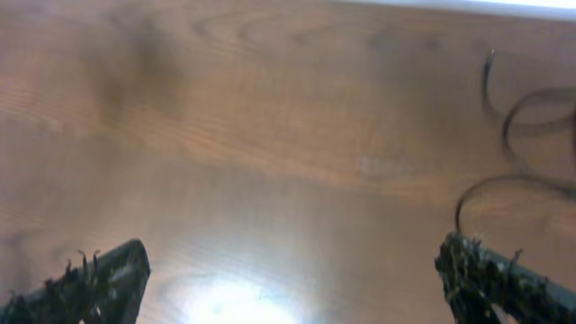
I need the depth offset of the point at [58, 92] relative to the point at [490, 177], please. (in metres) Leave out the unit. 0.149
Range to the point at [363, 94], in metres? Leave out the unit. 0.485
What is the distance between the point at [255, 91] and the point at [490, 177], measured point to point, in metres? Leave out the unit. 0.395
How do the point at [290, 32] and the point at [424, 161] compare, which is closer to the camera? point at [424, 161]
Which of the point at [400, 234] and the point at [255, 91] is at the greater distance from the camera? point at [255, 91]
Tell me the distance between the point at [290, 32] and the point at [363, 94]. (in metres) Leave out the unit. 0.177
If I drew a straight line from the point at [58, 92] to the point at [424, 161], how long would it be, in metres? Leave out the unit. 0.693
